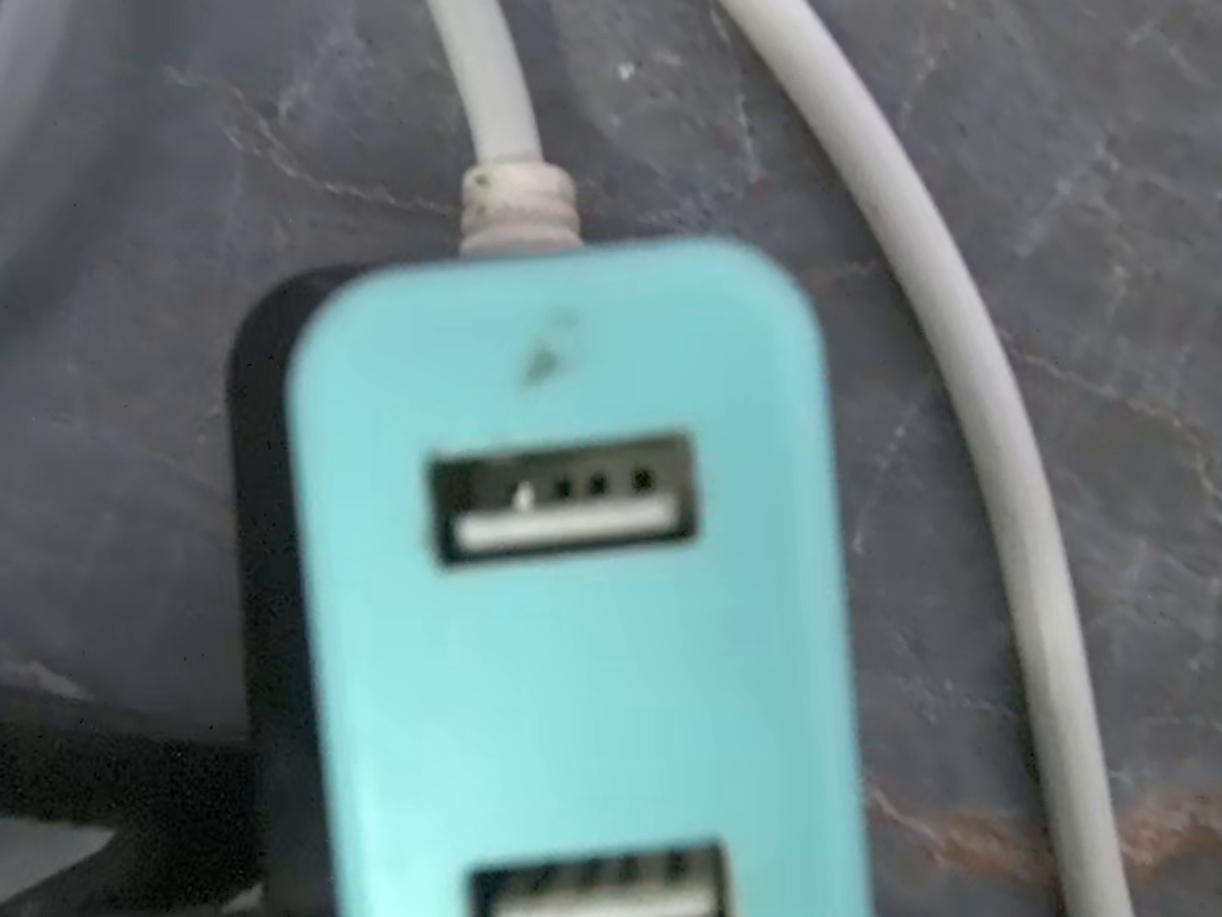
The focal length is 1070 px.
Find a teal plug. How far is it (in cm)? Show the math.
Position in the image: (553, 426)
Opposite edges: (317, 721), (848, 671)
Span in pixels = √((848 - 317)² + (721 - 671)²) = 533 px
Physical span ≈ 2.5 cm
Depth = focal length · physical span / span in pixels = 1070 · 2.5 / 533 = 5.0 cm
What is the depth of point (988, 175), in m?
0.125
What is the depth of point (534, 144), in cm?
11.2
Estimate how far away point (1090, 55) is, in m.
0.125
